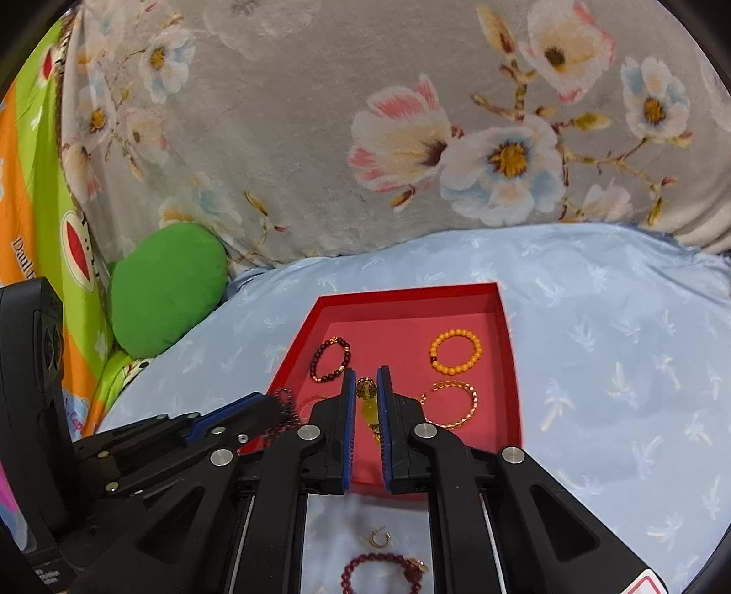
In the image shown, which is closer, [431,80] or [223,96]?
[431,80]

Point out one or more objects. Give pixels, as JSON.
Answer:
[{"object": "maroon string", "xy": [286, 411]}, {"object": "yellow bracelet", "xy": [368, 402]}]

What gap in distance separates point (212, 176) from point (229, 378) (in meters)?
0.399

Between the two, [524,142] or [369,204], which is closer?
[524,142]

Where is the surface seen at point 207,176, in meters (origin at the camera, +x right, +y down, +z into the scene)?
(-0.328, -0.270, 0.470)

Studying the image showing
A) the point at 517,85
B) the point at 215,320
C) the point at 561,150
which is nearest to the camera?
the point at 517,85

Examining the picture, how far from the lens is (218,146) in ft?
1.357

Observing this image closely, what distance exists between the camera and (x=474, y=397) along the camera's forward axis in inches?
9.85

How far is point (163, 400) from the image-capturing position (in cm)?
37.1

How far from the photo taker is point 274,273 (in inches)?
21.95

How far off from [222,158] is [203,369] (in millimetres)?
388

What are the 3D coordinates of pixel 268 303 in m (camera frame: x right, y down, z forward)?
(-0.177, -0.007, 0.487)

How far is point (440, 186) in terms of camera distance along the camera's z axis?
434 mm

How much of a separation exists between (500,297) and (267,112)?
0.442 metres

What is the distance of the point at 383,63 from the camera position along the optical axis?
0.926 feet

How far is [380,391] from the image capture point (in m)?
0.102

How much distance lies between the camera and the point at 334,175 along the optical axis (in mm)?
448

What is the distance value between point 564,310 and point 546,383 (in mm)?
117
